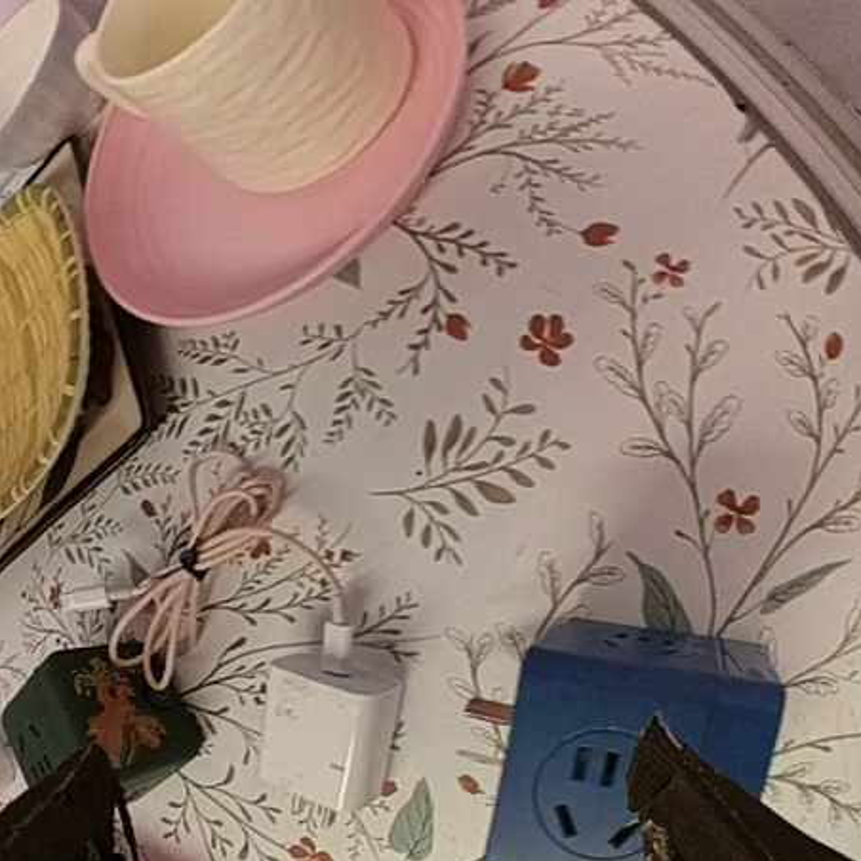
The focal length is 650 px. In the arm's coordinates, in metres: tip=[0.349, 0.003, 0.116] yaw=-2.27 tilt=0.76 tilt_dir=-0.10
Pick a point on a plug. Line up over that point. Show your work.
Plug: at (328, 732)
Where the gripper would land: (541, 670)
Error right in the image ≈ -0.060 m
Error up in the image ≈ -0.018 m
Image right, in the arm's axes = (cos(yaw), sin(yaw)) = (cos(-2.27), sin(-2.27)) = (-0.644, -0.765)
Image up, in the arm's axes = (-sin(yaw), cos(yaw)) = (0.765, -0.644)
Move = error right * image right + error up * image up = -0.060 * (-0.644, -0.765) + (-0.018) * (0.765, -0.644) = (0.025, 0.057) m
Target = tip + move = (0.349, 0.003) + (0.025, 0.057) = (0.374, 0.060) m
Distance to move = sqrt(0.025^2 + 0.057^2) = 0.062 m
Lined up already (within 0.02 m)? 0.062 >= 0.02, so no
